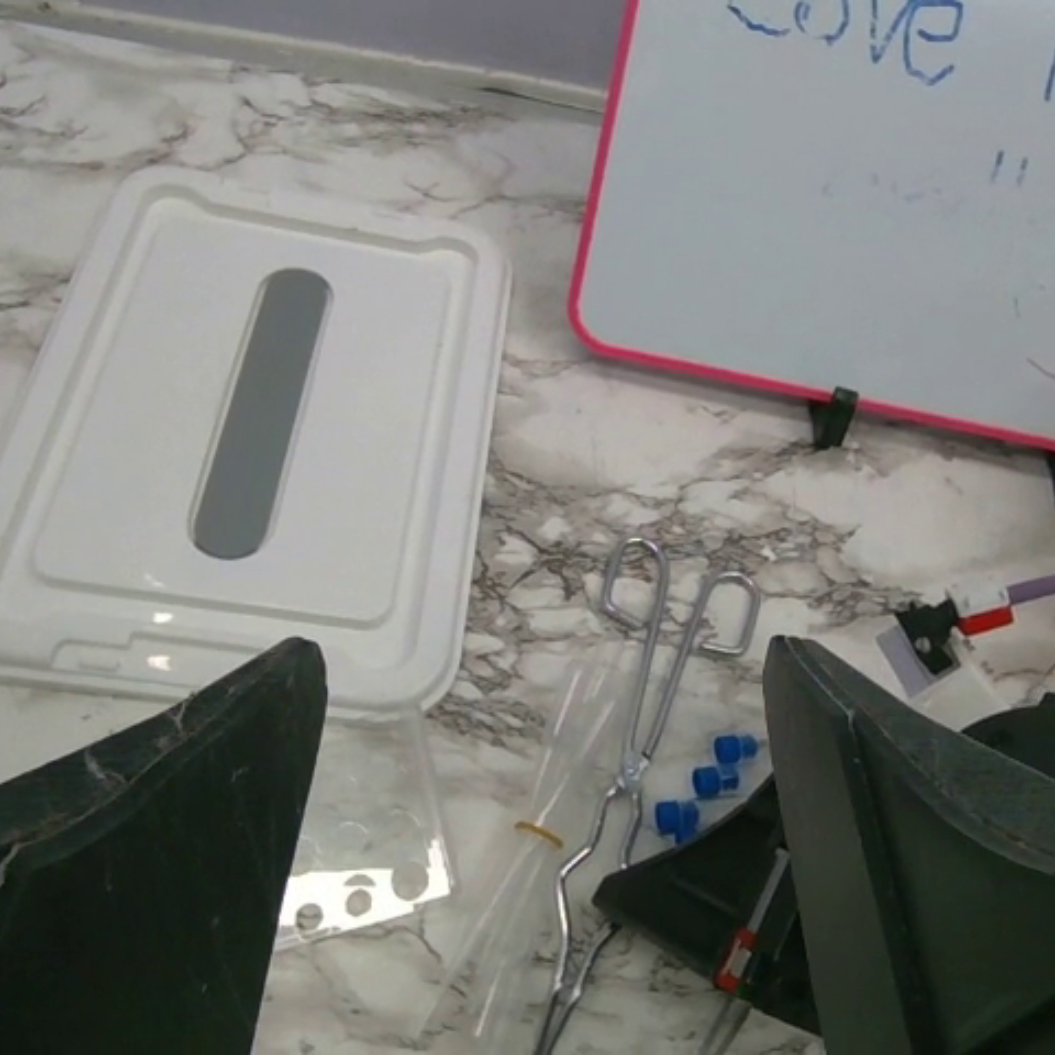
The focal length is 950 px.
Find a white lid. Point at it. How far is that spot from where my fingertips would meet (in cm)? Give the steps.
Where the fingertips would meet: pixel (549, 659), depth: about 14.9 cm
White lid: pixel (227, 504), depth: about 42.7 cm
Forward = object depth - fingertip depth = 42.7 - 14.9 = 27.8 cm
Right of the fingertips: about -15.8 cm
Down from the fingertips: about -3.4 cm
Distance = sqrt(forward^2 + right^2 + down^2) = sqrt(27.8^2 + (-15.8)^2 + (-3.4)^2) = 32.2 cm
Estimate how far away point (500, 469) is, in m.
0.48
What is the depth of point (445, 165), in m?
0.57
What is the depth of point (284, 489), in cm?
43.6
